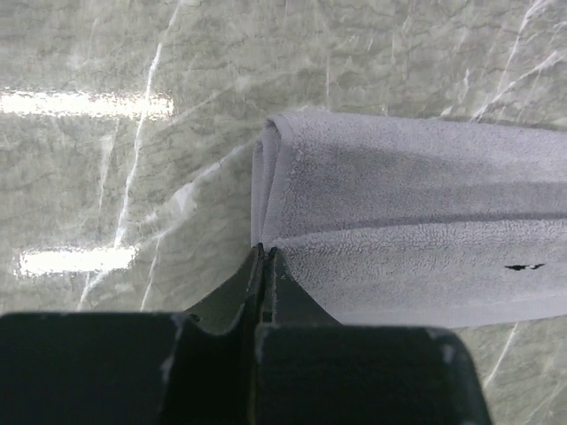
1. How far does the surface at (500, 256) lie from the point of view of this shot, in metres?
0.220 metres
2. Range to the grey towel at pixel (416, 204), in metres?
0.200 metres
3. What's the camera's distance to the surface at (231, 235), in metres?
0.189 metres
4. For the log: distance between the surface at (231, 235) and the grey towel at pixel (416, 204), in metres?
0.107 metres
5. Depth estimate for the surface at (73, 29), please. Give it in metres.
0.152 metres
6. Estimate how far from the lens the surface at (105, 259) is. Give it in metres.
0.175 metres
